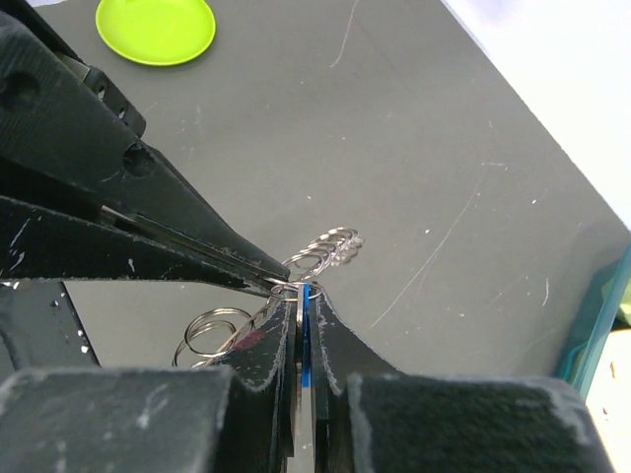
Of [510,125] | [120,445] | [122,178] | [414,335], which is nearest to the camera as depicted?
[120,445]

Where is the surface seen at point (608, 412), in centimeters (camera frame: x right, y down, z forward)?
(33.0, 19.4, 43.0)

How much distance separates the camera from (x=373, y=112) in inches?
21.99

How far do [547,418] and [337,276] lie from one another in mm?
429

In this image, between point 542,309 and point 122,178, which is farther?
point 542,309

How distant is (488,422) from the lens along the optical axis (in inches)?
1.23

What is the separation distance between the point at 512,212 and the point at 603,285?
15.1 cm

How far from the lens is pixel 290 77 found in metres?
0.551

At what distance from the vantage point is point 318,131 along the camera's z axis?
52.8cm

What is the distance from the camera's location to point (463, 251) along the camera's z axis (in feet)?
1.663

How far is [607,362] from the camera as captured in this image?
44.7cm

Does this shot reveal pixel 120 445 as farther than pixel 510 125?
No

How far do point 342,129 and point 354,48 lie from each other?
6.19 inches

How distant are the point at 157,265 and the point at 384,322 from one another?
14.60 inches

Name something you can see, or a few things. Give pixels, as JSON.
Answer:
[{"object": "blue-headed key", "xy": [307, 340]}]

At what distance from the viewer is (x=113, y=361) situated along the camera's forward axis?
1.252ft

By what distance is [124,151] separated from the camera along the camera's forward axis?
95 millimetres

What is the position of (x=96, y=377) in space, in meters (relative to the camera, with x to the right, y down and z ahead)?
(-0.019, 0.012, 0.033)
